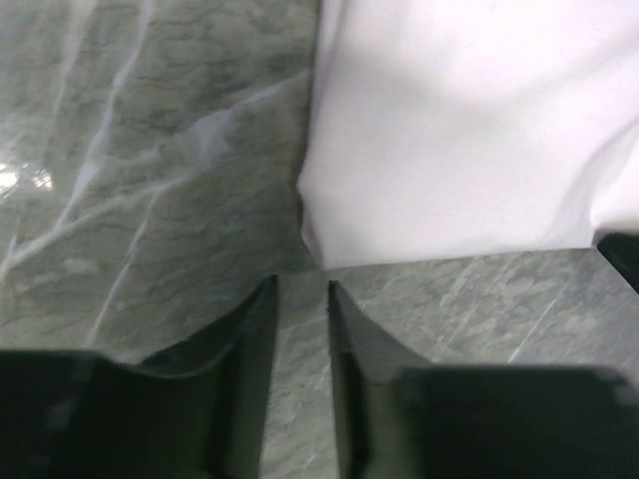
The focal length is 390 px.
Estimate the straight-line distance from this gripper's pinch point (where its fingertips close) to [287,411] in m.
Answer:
0.08

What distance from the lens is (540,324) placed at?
0.27m

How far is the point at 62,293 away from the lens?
0.12 metres

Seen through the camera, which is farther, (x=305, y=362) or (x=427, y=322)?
(x=427, y=322)

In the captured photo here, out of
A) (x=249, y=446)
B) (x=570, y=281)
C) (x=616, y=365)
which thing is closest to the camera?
(x=249, y=446)

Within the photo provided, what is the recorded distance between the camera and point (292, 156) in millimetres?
134

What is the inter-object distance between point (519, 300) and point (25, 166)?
256mm

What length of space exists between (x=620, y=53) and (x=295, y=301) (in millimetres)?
166

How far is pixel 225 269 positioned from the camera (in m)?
0.14

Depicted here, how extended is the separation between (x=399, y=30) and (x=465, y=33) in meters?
0.03

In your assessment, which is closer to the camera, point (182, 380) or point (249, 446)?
point (182, 380)

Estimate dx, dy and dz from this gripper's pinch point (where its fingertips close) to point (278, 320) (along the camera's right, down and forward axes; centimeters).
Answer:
(-1.1, 1.5, 1.2)

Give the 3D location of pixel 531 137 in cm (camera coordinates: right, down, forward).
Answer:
(8.9, -4.4, 16.2)

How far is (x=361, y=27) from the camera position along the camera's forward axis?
0.12 meters

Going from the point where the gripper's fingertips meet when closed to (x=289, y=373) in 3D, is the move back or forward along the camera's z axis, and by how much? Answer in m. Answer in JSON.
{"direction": "forward", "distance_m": 0.028}

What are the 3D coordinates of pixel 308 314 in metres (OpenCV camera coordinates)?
(-0.004, 0.031, 0.168)

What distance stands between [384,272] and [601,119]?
0.380 ft

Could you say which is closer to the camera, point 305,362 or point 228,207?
point 228,207

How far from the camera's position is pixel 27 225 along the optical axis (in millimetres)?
107

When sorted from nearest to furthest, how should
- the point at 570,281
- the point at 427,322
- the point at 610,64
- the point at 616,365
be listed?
1. the point at 610,64
2. the point at 427,322
3. the point at 570,281
4. the point at 616,365

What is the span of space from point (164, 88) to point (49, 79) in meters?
0.03

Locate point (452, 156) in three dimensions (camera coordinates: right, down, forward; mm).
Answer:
(52, -33, 150)

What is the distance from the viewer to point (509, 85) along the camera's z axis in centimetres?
14.7

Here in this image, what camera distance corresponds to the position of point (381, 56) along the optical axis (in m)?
0.13

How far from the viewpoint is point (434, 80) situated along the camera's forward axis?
136 mm

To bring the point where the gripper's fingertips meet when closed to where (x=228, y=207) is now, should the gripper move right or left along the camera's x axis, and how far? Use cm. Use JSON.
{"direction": "left", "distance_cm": 2.4}

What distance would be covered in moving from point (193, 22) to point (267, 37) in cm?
2.1
